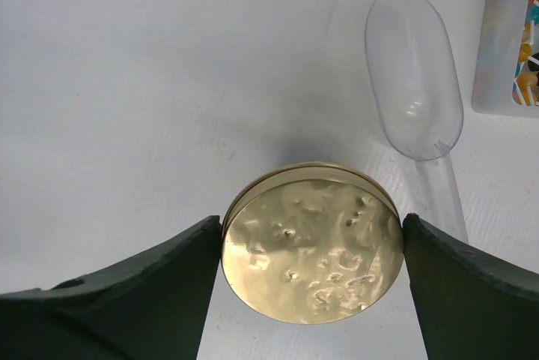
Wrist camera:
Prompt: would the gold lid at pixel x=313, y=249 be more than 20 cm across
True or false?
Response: false

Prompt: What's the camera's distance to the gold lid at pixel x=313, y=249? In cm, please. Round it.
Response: 13 cm

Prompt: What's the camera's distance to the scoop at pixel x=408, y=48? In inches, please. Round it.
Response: 10 in

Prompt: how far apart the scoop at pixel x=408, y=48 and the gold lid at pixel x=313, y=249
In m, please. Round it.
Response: 0.21 m

